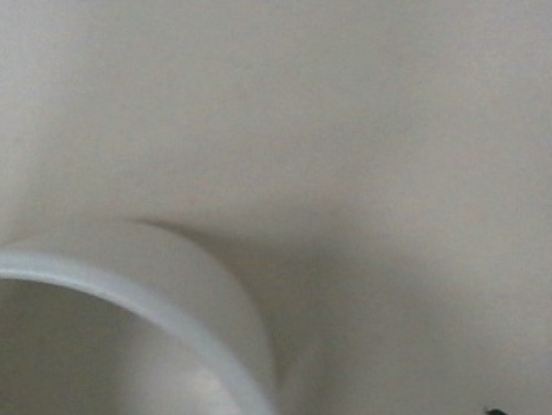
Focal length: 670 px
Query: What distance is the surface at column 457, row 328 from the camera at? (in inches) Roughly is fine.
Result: 8 inches.
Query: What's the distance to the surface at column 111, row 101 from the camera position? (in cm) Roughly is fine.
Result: 18 centimetres.
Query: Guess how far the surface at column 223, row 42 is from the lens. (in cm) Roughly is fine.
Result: 18 centimetres.
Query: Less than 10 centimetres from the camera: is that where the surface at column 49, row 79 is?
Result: No.
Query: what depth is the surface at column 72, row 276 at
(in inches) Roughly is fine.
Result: 4 inches.
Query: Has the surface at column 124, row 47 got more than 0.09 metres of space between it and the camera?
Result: Yes.
